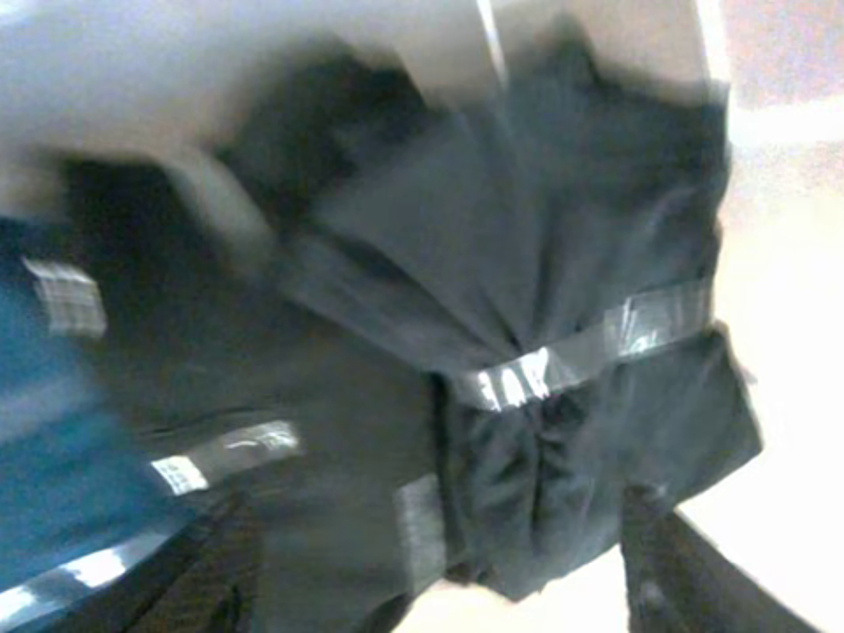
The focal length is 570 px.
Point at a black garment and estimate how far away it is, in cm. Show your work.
Location: (218, 361)
Edge pixels: (120, 165), (409, 600)
Span in pixels = √((409 - 120)² + (600 - 165)²) = 522 px
Real span ≈ 16.8 cm
Depth = focal length · real span / span in pixels = 570 · 16.8 / 522 = 18.3 cm
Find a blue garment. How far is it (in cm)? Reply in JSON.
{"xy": [30, 491], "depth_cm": 18.1}
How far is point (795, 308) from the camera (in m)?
0.216
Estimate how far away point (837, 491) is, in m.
0.230
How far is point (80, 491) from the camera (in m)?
0.182
